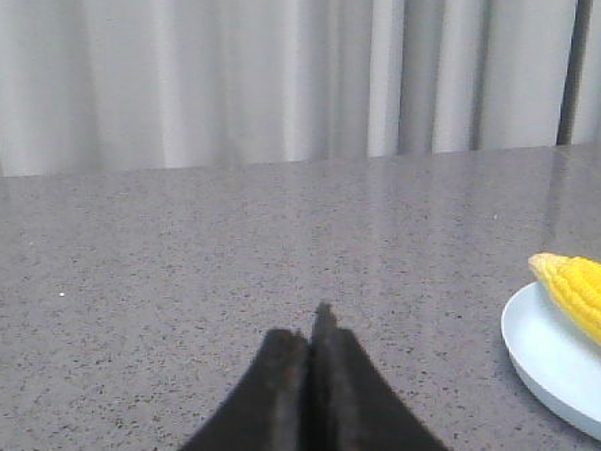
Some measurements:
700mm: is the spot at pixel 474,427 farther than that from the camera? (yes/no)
no
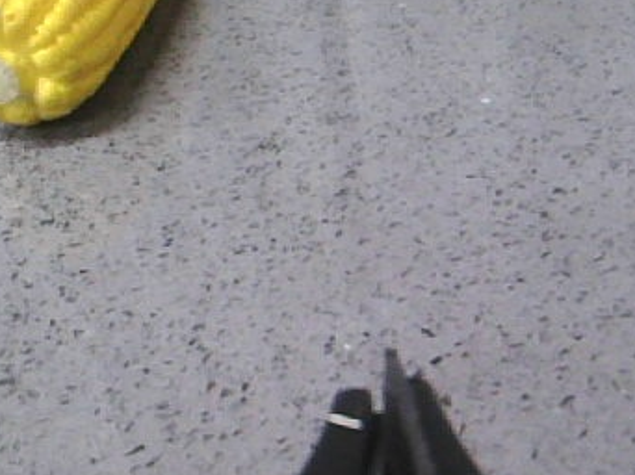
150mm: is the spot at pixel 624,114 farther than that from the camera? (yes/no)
yes
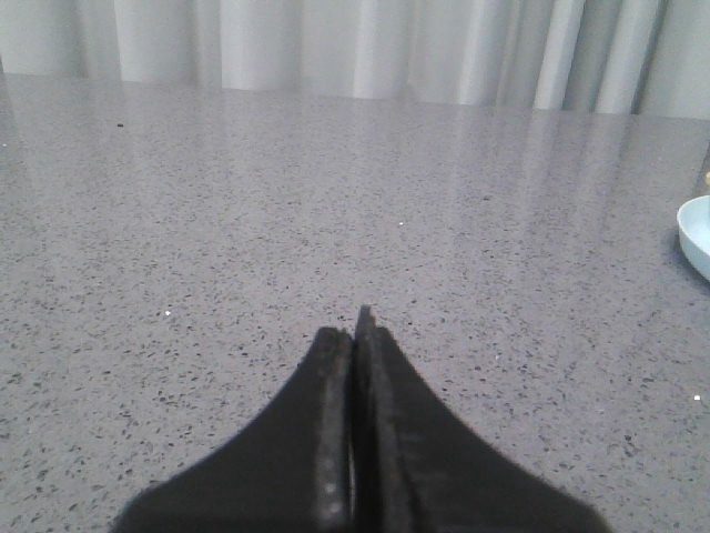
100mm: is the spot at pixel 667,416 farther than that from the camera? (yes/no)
yes
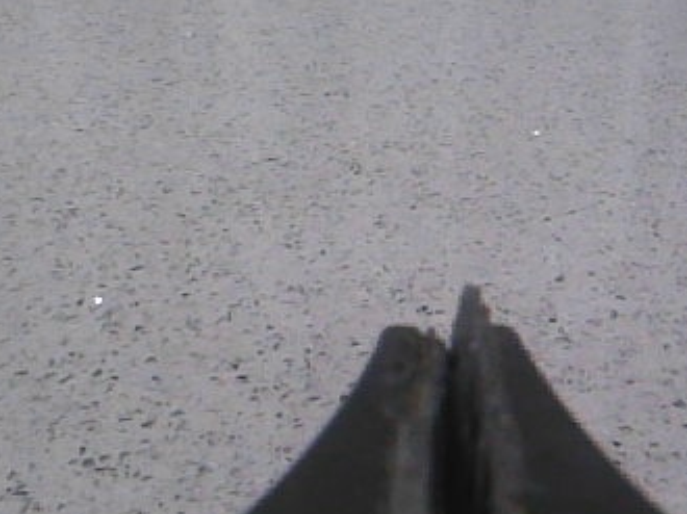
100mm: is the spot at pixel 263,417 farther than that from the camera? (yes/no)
yes
